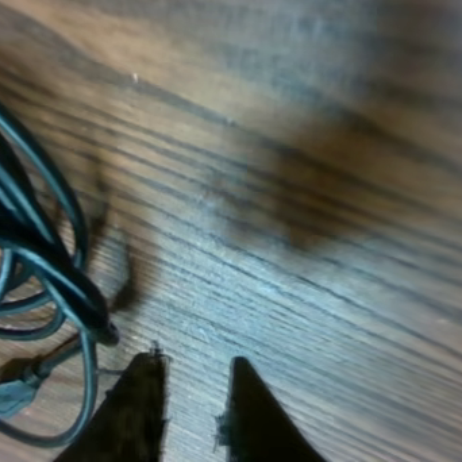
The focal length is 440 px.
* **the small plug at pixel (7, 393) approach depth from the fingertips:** 50mm
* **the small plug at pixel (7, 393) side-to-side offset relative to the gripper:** 73mm to the left
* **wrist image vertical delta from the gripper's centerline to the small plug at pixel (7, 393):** 59mm down
